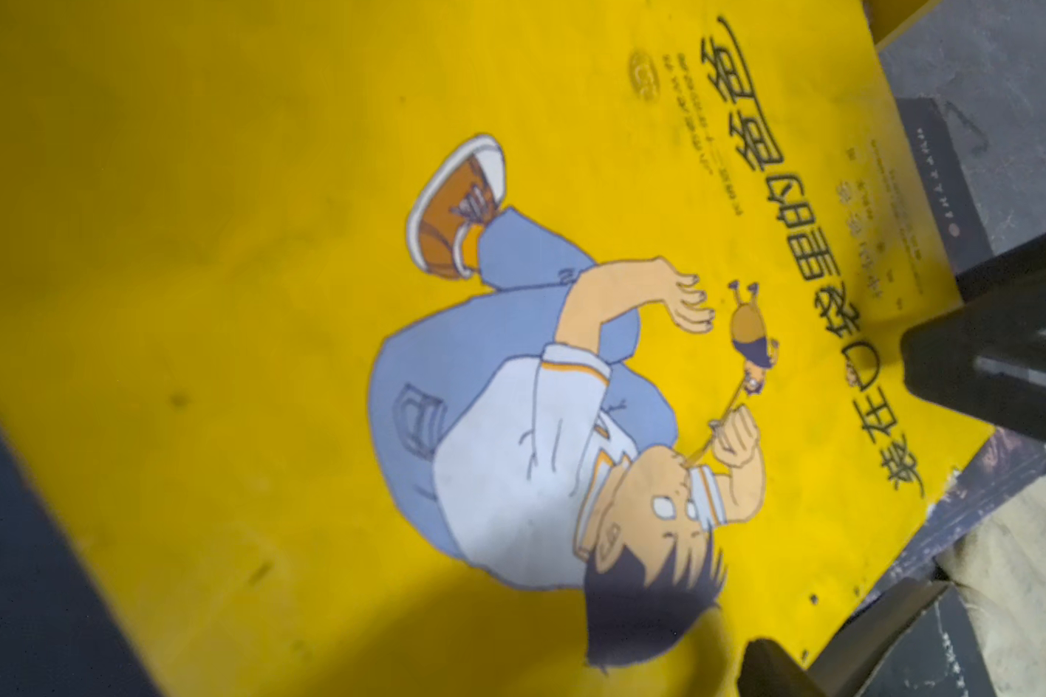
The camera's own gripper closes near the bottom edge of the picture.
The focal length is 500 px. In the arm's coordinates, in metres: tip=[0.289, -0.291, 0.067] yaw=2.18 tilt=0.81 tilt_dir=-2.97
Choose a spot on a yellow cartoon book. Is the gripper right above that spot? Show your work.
Yellow cartoon book: pixel (426, 278)
Going straight down, the gripper lands at: (546, 679)
Gap right in the image ≈ -0.030 m
Gap up in the image ≈ 0.061 m
Image right, in the arm's axes = (cos(yaw), sin(yaw)) = (cos(2.18), sin(2.18)) = (-0.572, 0.820)
Image up, in the arm's axes = (-sin(yaw), cos(yaw)) = (-0.820, -0.572)
Move = gap right · image right + gap up · image up = -0.030 · (-0.572, 0.820) + 0.061 · (-0.820, -0.572) = (-0.033, -0.059) m
Target = tip + move = (0.289, -0.291) + (-0.033, -0.059) = (0.256, -0.350) m
Length of the move = √((-0.033)² + (-0.059)²) = 0.068 m
Lined up (within 0.02 m)? 0.068 ≥ 0.02, so no
